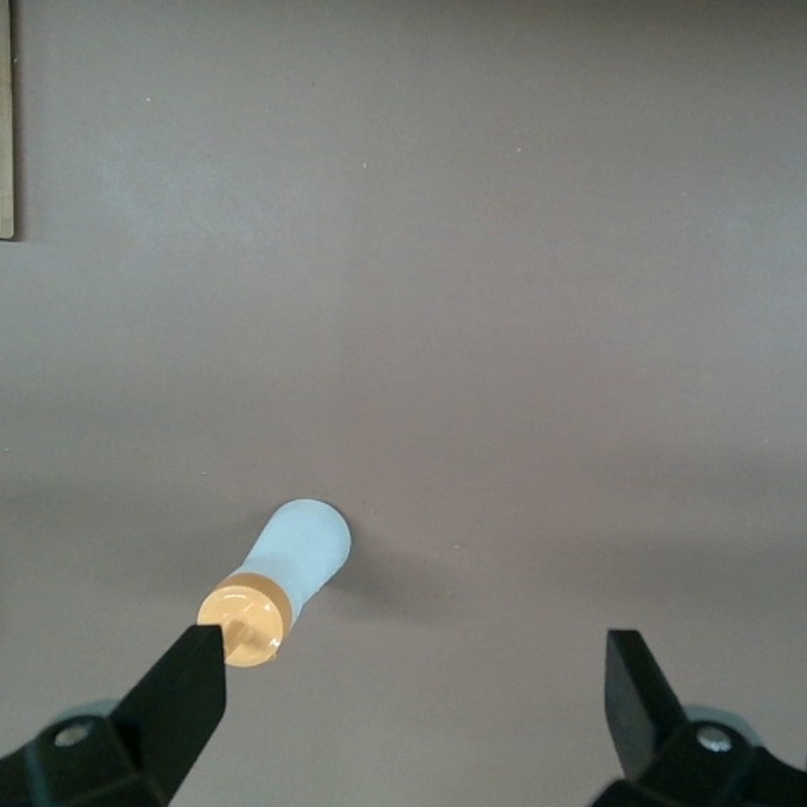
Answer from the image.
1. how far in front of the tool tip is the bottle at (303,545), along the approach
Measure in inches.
Something like 11.5 in.
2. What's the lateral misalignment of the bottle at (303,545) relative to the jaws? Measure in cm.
10.0 cm left, approximately.
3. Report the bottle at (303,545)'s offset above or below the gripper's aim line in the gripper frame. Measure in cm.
The gripper should go 7.4 cm down.
